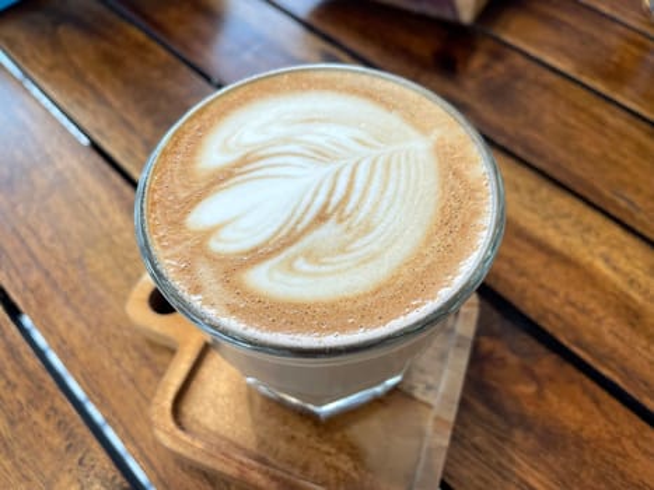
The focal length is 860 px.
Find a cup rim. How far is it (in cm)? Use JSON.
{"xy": [353, 346], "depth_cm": 18.0}
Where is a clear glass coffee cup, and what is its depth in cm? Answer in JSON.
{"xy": [342, 361], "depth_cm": 18.6}
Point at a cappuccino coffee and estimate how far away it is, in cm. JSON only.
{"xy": [318, 209], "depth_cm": 20.3}
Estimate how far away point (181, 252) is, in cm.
19.8
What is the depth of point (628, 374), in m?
0.231
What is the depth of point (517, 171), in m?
0.274
